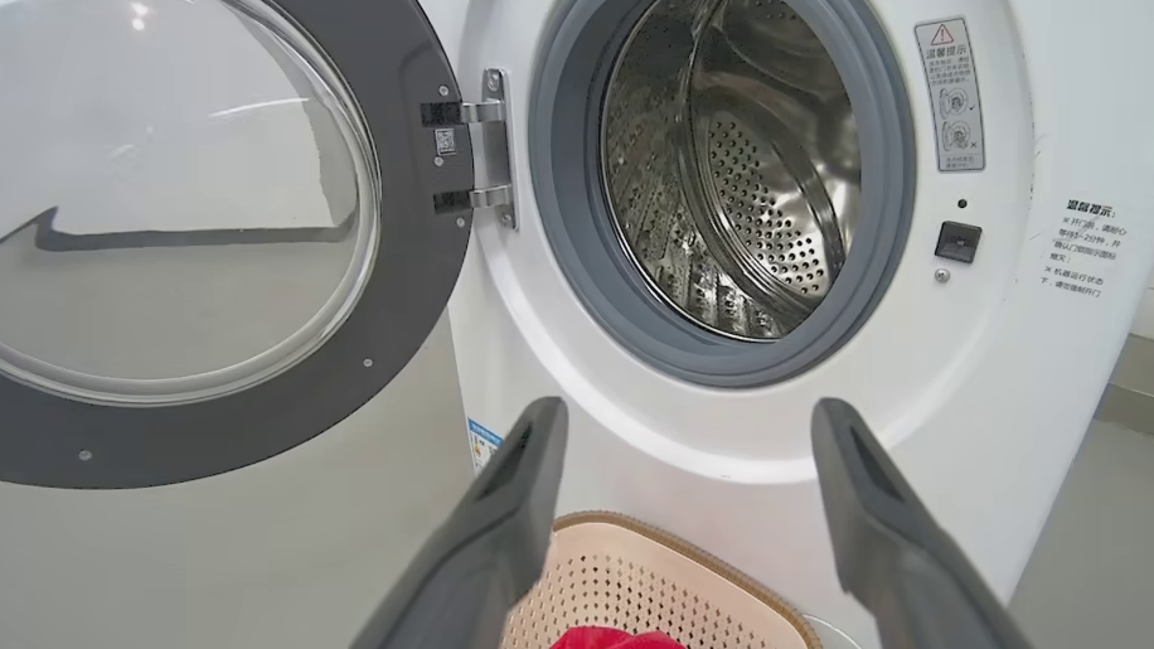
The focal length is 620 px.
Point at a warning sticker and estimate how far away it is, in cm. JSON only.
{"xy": [941, 37], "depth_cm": 33.5}
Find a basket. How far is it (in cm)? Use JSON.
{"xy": [634, 582], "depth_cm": 61.7}
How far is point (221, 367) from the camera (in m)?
0.483
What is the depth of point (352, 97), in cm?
47.0
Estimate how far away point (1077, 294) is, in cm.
32.5
